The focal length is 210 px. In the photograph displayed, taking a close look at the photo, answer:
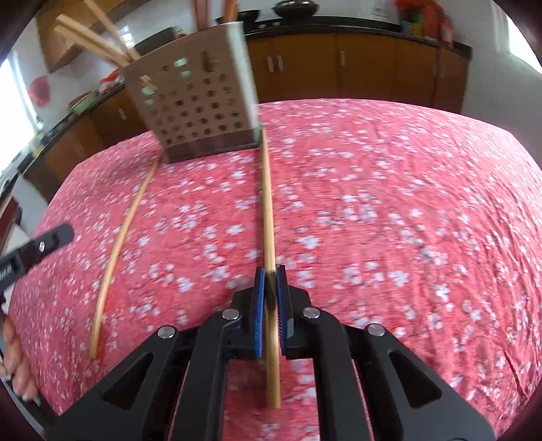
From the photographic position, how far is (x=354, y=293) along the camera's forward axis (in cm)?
11.4

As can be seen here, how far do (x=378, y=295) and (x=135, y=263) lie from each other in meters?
0.191

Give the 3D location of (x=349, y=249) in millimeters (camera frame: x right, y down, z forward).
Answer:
(53, 19, 133)

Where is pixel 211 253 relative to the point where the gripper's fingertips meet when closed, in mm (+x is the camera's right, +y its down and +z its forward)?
(-44, -12, 20)

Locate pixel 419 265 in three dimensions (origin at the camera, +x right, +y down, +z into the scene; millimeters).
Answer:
(102, 31, 114)

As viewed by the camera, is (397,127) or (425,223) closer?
(425,223)

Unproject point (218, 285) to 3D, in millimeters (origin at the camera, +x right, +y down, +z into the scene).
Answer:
(-35, 43, 133)

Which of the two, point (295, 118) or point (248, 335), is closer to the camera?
point (248, 335)

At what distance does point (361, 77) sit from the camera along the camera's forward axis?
1016 millimetres

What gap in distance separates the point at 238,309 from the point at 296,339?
2.9 centimetres

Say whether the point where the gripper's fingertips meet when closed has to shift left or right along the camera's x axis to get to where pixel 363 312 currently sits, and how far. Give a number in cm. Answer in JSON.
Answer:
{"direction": "right", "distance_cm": 5.4}

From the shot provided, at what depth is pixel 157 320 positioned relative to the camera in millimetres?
121

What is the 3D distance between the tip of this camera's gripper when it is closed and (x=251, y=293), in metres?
0.036

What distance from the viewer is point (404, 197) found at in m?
0.151

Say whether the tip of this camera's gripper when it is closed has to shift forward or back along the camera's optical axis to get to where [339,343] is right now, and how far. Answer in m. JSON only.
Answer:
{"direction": "back", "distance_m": 0.070}

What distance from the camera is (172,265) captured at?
14.8cm

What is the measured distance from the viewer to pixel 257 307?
8.3 cm

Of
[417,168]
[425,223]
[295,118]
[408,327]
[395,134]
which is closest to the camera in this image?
[408,327]

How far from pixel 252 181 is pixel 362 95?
1380 mm

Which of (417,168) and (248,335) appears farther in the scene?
(417,168)

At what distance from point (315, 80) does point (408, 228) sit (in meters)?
1.296

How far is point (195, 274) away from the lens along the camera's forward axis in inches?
5.51

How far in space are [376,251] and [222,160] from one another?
18.0 cm

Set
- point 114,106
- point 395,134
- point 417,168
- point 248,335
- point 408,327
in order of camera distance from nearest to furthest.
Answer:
point 248,335, point 408,327, point 417,168, point 395,134, point 114,106

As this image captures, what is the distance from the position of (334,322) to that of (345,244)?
0.245 ft

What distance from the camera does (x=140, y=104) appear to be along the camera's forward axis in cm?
17.5

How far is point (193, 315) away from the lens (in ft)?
0.398
